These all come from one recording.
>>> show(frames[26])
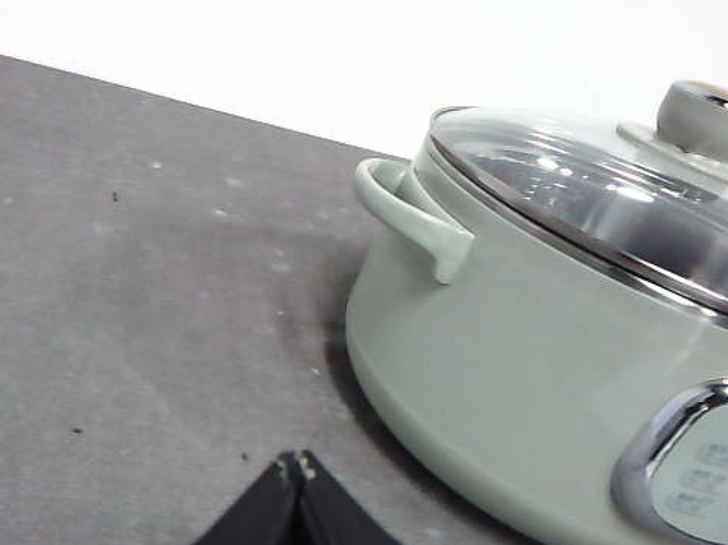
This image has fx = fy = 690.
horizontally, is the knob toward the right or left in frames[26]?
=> Right.
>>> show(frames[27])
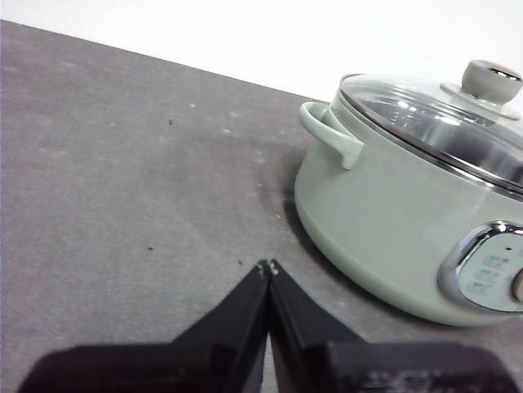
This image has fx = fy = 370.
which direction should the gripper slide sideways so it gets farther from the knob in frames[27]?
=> Left.
